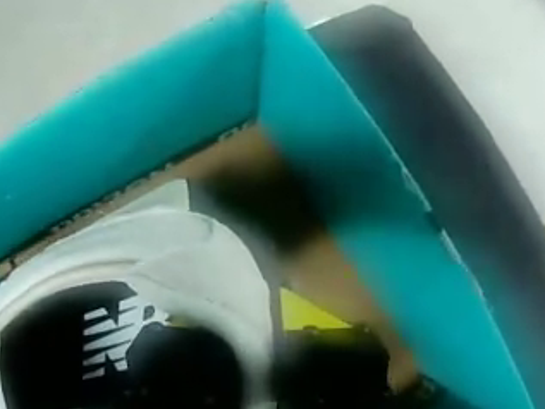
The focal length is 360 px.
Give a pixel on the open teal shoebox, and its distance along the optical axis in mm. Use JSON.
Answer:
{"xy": [415, 239], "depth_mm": 157}

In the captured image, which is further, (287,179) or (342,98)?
(287,179)

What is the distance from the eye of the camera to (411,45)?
0.318 m

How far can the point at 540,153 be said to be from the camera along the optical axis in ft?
3.875

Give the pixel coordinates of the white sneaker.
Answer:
(26, 327)

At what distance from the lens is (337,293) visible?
0.273m

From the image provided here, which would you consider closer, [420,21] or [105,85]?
[105,85]

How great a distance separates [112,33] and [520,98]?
63.89 inches

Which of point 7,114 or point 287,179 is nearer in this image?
point 287,179

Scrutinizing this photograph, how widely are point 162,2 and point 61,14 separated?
0.426 meters

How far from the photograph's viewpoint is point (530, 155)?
3.863ft

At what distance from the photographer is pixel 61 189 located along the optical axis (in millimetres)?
196

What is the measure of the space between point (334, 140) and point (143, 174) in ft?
0.508

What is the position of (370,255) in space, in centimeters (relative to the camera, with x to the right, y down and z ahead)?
(6.3, 3.4, 22.9)

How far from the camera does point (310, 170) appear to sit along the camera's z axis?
24.1cm

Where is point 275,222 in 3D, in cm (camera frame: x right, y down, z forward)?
(0.2, 1.4, 27.7)

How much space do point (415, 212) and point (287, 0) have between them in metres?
1.269

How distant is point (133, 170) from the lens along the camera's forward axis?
0.799 feet

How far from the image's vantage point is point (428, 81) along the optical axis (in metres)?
0.314
